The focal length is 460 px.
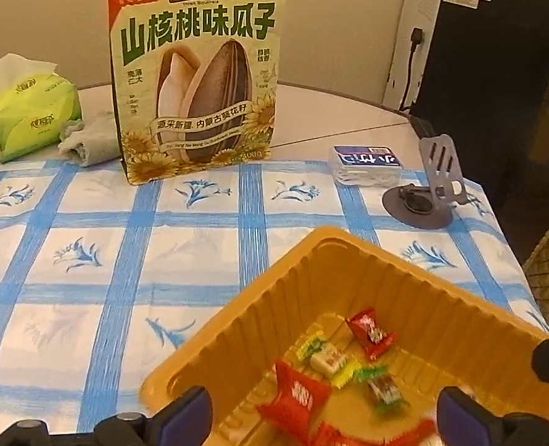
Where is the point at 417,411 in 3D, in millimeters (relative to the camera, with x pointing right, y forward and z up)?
(107, 315, -142)

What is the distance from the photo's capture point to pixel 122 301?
0.39 metres

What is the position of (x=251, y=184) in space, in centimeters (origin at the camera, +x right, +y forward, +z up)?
(-2.8, 55.5, 4.7)

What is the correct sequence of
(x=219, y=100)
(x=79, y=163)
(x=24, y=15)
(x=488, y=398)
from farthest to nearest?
1. (x=24, y=15)
2. (x=79, y=163)
3. (x=219, y=100)
4. (x=488, y=398)

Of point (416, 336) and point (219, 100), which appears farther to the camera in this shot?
point (219, 100)

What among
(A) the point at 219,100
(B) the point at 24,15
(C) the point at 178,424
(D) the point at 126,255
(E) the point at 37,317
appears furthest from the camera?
(B) the point at 24,15

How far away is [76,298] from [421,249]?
0.35 metres

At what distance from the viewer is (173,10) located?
435 millimetres

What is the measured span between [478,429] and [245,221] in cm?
41.1

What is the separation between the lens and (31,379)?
313 millimetres

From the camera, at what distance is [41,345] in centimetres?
34.1

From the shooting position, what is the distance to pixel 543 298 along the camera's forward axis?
0.85 metres

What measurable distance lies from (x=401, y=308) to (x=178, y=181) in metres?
0.32

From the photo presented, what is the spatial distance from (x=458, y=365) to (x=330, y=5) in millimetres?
1013

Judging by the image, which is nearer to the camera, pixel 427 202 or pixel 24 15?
pixel 427 202

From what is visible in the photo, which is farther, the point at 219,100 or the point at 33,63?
the point at 33,63

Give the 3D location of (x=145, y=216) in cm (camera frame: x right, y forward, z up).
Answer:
(-14.1, 49.0, 1.0)

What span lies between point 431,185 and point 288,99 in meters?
0.38

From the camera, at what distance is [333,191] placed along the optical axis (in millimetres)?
553

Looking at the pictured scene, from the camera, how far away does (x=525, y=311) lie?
15.91 inches

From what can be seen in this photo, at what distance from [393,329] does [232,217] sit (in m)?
0.22

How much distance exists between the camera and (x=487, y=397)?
1.070 feet

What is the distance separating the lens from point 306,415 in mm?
282
